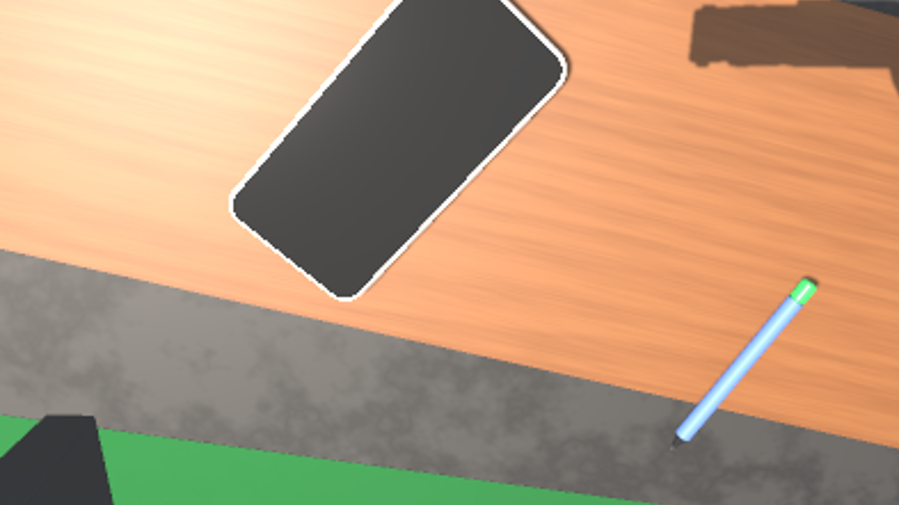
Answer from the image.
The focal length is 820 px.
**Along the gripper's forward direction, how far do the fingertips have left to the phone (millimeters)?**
291 mm

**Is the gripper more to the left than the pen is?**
yes

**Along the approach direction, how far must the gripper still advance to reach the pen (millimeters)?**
288 mm

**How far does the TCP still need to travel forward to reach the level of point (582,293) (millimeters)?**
297 mm

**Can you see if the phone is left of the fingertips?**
yes

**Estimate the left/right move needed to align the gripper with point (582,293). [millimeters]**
right: 34 mm

